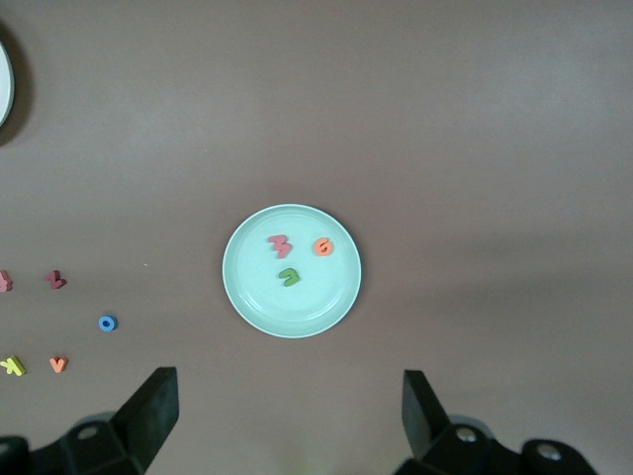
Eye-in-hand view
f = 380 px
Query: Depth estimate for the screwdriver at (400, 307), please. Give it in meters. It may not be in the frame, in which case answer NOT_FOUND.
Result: NOT_FOUND
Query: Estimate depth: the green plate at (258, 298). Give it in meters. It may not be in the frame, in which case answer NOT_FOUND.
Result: Around 0.576 meters.
